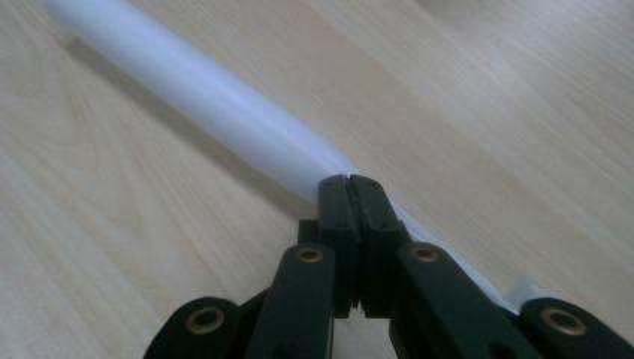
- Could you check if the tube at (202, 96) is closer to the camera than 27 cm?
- Yes.
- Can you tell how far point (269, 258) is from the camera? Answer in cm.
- ~12.1 cm.
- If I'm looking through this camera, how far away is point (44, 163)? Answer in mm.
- ~125 mm.
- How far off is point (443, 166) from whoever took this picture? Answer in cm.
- ~14.4 cm.
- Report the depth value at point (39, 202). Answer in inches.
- ~4.7 in.
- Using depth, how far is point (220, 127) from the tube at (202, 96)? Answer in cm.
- ~1.4 cm.
